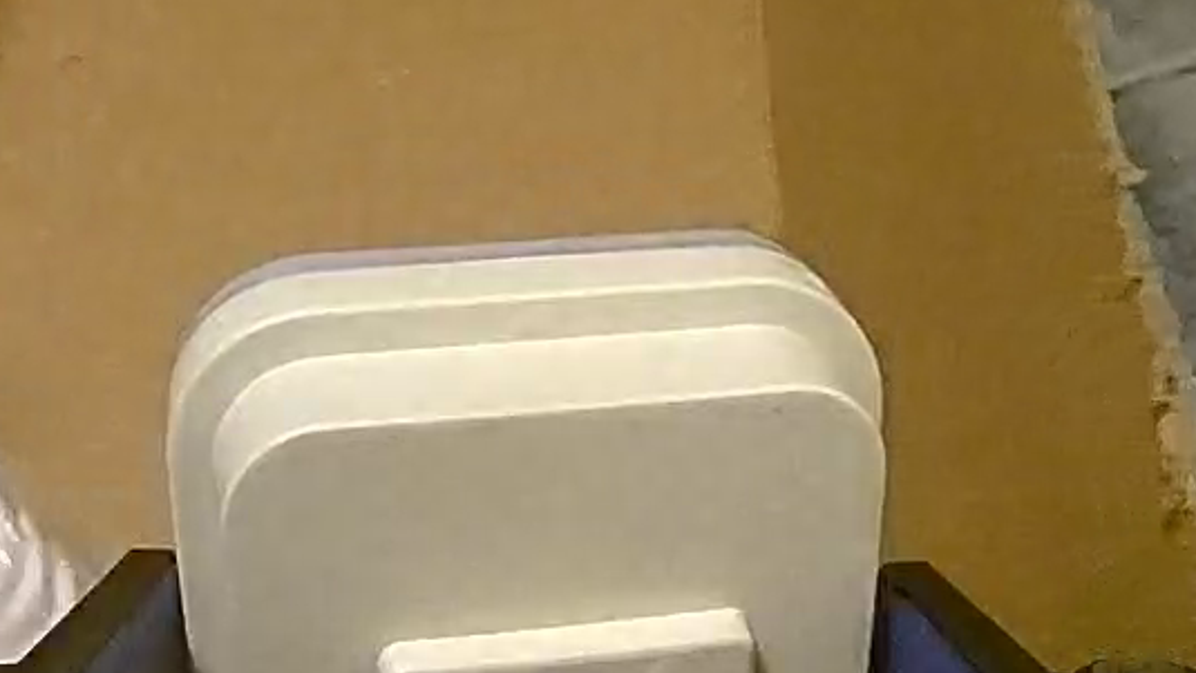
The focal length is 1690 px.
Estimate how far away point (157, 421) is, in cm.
28.7
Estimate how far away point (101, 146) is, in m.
0.323
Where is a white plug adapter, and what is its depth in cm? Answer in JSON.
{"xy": [528, 537], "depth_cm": 11.8}
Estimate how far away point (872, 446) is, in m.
0.120
